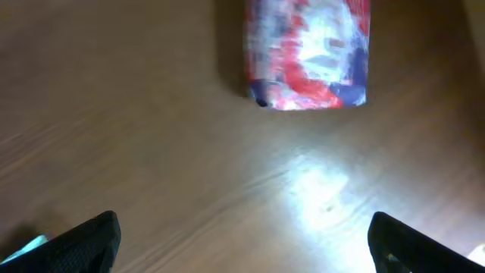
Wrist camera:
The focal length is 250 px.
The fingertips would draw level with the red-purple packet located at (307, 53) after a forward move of 18 cm.
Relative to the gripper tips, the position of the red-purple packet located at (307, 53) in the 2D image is higher.
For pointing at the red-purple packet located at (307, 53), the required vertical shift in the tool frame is up.
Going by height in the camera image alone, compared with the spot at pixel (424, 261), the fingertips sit higher.
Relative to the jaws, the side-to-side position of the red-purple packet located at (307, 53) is 6 cm right.
